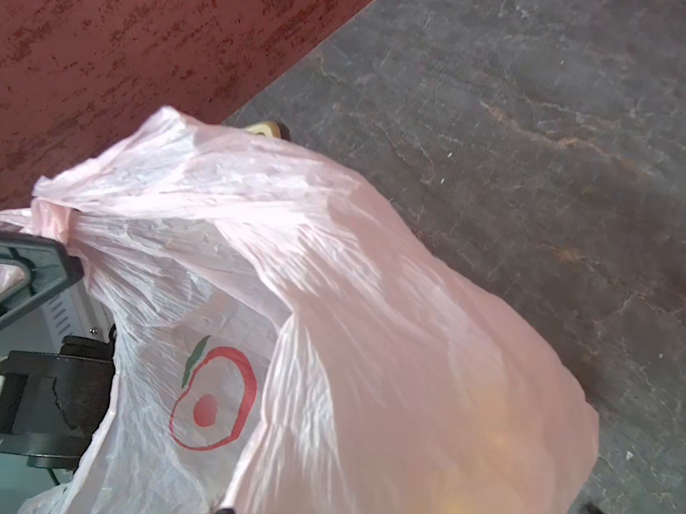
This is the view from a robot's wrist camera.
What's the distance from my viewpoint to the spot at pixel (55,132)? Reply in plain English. Relative to the camera, the spot at pixel (55,132) sits at a depth of 559 millimetres.
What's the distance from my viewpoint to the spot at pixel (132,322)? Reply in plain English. Relative to the camera, the spot at pixel (132,322) sits at a depth of 213 millimetres.
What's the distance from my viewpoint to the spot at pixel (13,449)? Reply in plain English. Relative to the camera, the spot at pixel (13,449) sits at a depth of 326 millimetres.
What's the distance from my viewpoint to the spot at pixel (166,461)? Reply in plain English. Relative to the camera, the spot at pixel (166,461) sits at a depth of 232 millimetres.
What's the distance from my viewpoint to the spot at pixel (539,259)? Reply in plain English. Relative to the camera, the spot at pixel (539,259) sits at a depth of 387 millimetres.
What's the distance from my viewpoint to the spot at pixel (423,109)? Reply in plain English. Relative to the camera, the spot at pixel (423,109) sits at a depth of 494 millimetres.
